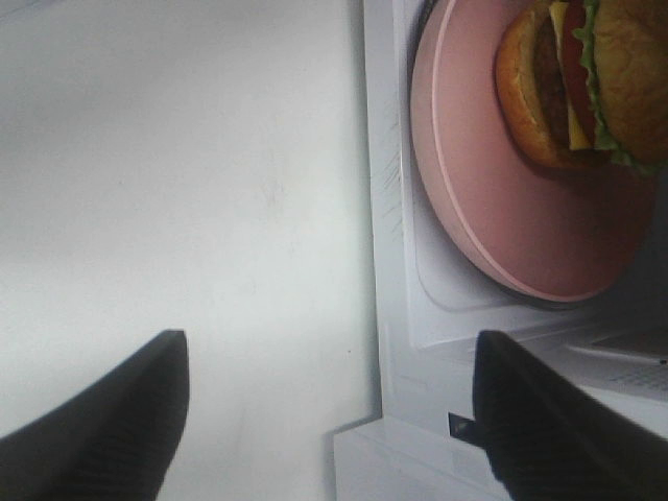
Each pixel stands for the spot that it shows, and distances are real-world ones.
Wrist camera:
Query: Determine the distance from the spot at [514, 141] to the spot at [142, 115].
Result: Just about 8 inches.
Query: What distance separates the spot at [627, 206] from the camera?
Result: Close to 14 inches.
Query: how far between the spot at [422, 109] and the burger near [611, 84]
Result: Roughly 4 inches.
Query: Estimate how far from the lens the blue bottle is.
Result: This photo doesn't show any blue bottle.
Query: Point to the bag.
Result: I can't tell, because I don't see any bag.
